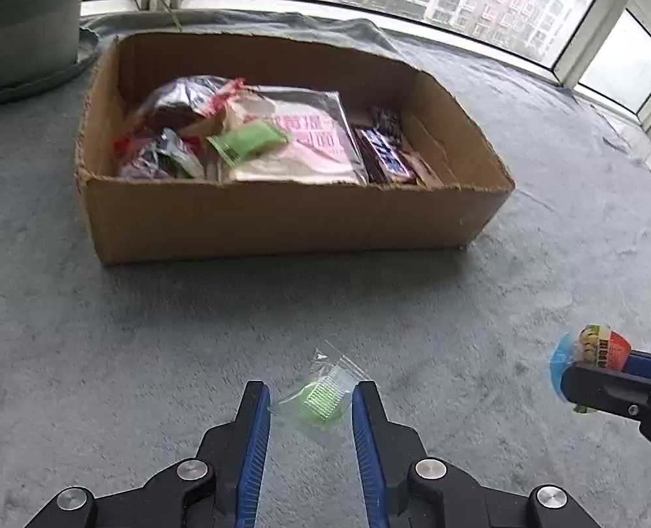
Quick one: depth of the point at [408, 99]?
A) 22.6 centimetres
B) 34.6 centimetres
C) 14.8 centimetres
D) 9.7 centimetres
B)
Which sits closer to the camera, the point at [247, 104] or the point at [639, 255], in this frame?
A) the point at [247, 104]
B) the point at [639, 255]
A)
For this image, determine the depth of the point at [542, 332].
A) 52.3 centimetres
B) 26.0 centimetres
B)
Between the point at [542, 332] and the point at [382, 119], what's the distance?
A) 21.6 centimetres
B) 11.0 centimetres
A)
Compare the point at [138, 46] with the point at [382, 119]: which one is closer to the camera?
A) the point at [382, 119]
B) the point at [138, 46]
B)
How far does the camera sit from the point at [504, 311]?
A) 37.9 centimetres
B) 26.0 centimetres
B)
